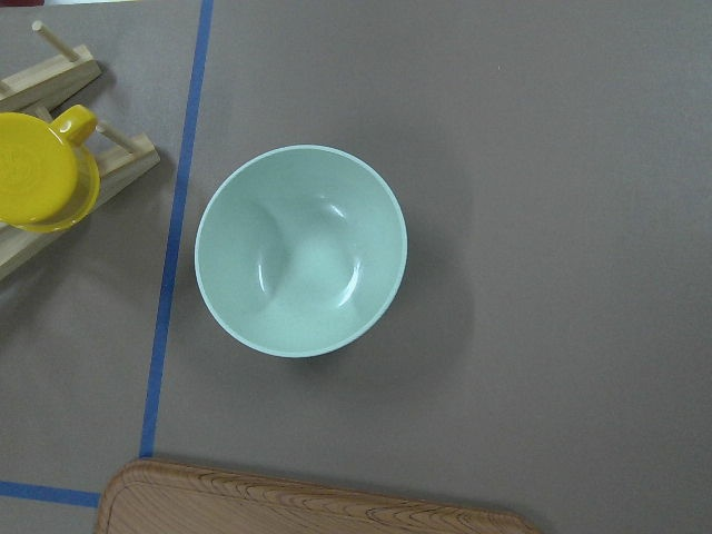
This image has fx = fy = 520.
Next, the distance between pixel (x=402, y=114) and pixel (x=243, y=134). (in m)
0.124 m.

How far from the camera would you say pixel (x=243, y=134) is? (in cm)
40.3 cm.

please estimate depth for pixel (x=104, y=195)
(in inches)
15.5 in.

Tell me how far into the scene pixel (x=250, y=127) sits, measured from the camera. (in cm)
40.3 cm.

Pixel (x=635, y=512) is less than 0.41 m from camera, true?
Yes.

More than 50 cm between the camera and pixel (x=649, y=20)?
No.

